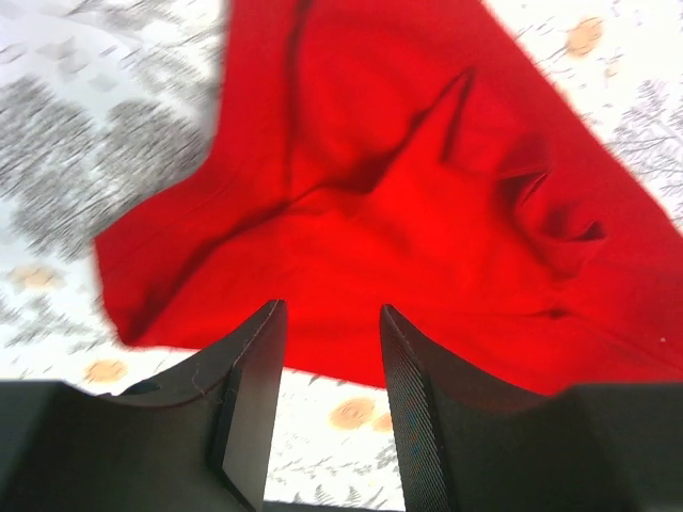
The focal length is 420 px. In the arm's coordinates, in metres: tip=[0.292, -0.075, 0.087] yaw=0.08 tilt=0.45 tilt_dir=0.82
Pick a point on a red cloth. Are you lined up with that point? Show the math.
Red cloth: pixel (397, 162)
Spot straight below the gripper: (286, 228)
Error right in the image: about 0.052 m
Error up in the image: about 0.029 m
Image right, in the arm's axes = (cos(yaw), sin(yaw)) = (cos(0.08), sin(0.08)) = (0.997, 0.080)
Image up, in the arm's axes = (-sin(yaw), cos(yaw)) = (-0.080, 0.997)
Move = error right * image right + error up * image up = 0.052 * (0.997, 0.080) + 0.029 * (-0.080, 0.997) = (0.050, 0.033) m
Target = tip + move = (0.292, -0.075) + (0.050, 0.033) = (0.342, -0.042) m
Length of the move = sqrt(0.050^2 + 0.033^2) = 0.060 m
Lined up (within 0.02 m)? 0.060 >= 0.02, so no
